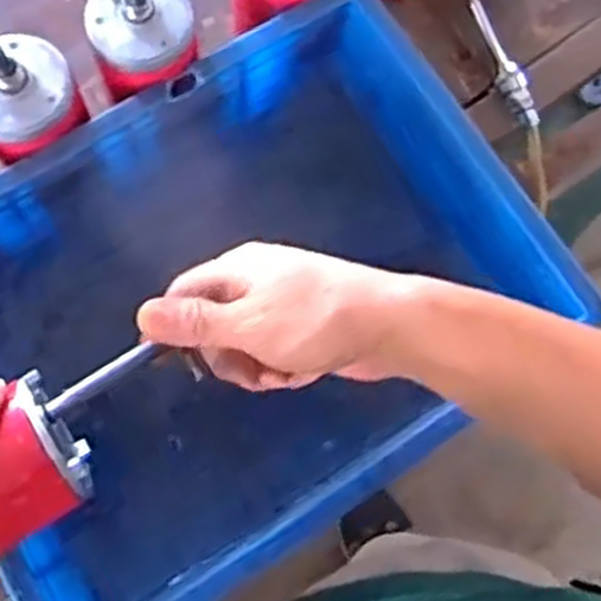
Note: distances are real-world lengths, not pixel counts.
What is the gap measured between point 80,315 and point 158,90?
17.6 centimetres

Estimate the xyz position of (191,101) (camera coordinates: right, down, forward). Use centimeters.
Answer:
(-7.5, -13.8, 61.7)

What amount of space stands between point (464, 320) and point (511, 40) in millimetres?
442

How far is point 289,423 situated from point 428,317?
0.806 ft

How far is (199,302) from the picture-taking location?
0.49 meters

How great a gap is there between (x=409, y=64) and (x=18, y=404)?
1.112 feet

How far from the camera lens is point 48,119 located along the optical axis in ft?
1.90

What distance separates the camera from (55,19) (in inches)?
30.35

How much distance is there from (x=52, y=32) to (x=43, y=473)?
0.44 m

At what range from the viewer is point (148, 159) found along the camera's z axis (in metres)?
0.66

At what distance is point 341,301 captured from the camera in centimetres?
47.1

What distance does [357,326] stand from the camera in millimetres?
467

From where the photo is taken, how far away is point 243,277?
0.50 m

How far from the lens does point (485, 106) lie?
79.1cm

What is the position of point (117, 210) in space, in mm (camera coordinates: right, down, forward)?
(-134, -66, 662)

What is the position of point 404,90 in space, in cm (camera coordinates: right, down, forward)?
(7.4, -14.9, 64.2)

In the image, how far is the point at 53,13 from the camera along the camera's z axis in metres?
0.77
